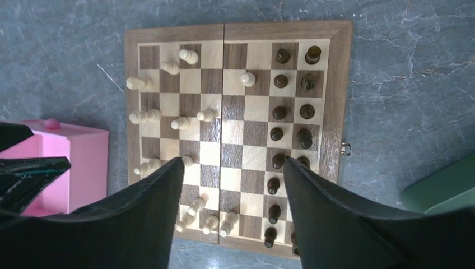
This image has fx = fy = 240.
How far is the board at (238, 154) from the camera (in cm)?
30.6
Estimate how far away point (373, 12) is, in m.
0.271
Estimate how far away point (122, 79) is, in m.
0.364
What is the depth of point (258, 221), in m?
0.311
